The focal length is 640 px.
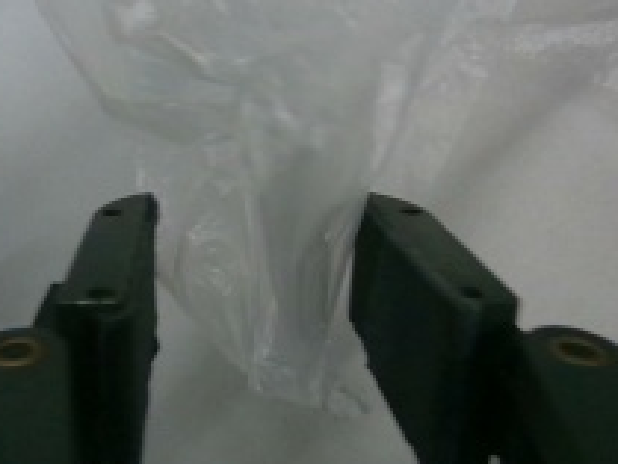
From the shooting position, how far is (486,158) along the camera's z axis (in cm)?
16.1

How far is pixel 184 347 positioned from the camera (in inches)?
4.76

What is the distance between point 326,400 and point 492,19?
0.115m

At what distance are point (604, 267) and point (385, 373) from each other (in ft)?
0.264

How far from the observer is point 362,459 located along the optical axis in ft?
0.420

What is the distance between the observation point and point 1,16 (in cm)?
16.3

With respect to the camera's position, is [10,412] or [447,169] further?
[447,169]

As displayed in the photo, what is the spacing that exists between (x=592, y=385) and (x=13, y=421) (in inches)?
2.17

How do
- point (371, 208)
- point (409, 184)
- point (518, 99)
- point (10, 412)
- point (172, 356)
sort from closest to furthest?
point (10, 412) → point (371, 208) → point (172, 356) → point (409, 184) → point (518, 99)

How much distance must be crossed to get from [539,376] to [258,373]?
0.061 m

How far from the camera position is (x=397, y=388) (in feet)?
0.294

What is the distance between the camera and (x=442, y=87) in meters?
0.168

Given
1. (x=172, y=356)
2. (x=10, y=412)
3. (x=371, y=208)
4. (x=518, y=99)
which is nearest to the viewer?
(x=10, y=412)

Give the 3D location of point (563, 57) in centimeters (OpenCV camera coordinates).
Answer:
(6.5, -4.6, 17.7)

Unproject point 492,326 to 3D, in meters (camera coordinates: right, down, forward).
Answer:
(0.020, 0.010, 0.076)

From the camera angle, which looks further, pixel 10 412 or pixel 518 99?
pixel 518 99

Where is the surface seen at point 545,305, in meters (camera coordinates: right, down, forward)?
(0.049, 0.015, 0.147)

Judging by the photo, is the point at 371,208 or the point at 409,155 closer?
the point at 371,208

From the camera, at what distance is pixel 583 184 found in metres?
0.161

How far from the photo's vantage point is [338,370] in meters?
0.117

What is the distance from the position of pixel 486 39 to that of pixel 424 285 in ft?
0.378

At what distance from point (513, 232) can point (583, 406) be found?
0.092 m

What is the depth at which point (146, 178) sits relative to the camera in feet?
0.445
